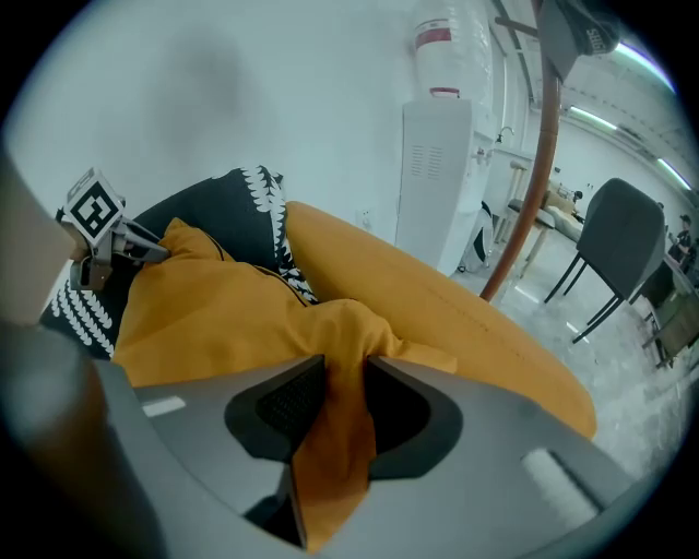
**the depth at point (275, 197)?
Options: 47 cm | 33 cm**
33 cm

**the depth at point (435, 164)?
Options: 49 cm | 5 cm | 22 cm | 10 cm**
49 cm

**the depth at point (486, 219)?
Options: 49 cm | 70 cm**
70 cm

